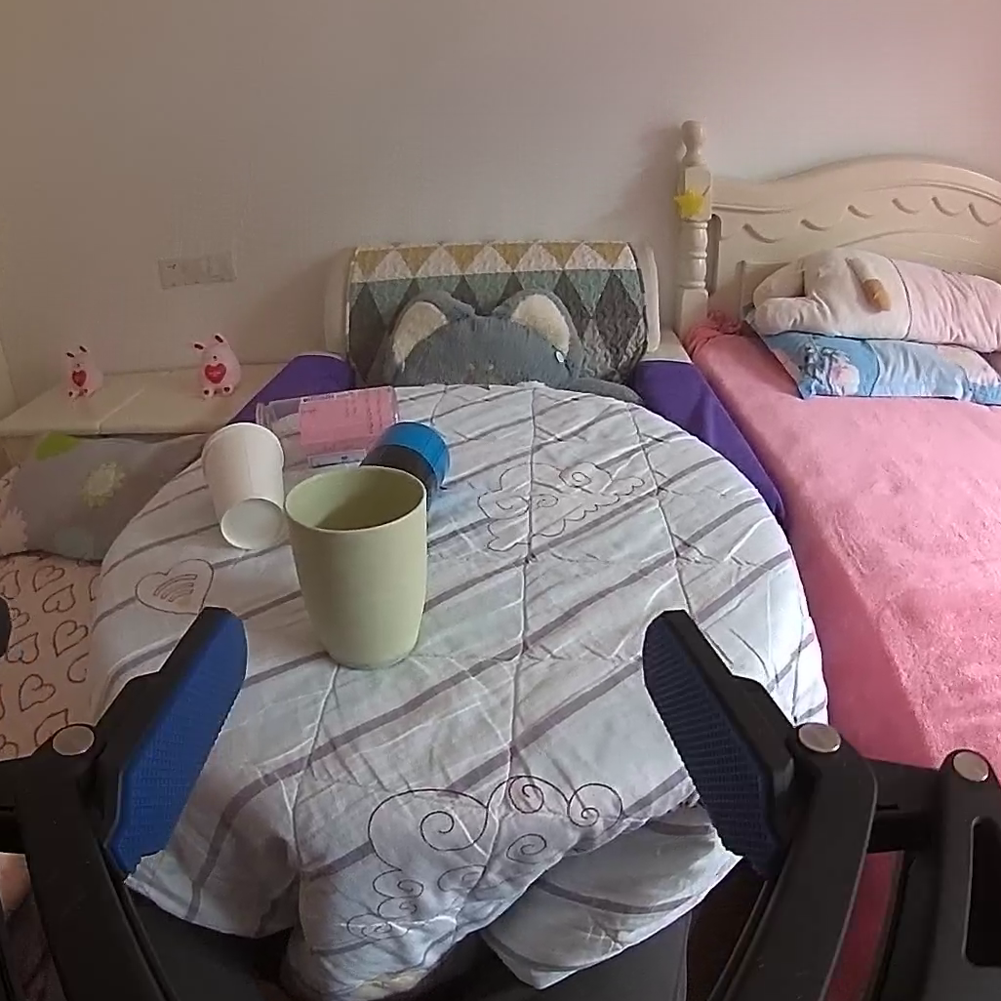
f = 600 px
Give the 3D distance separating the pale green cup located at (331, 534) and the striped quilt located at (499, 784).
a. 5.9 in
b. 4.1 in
a
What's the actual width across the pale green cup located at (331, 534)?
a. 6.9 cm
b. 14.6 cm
a
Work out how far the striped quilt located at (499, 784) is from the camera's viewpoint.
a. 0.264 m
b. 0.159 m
a
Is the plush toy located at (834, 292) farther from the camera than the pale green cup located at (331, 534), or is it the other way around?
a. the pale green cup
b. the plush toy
b
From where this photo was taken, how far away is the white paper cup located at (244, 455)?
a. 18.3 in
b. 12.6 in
a
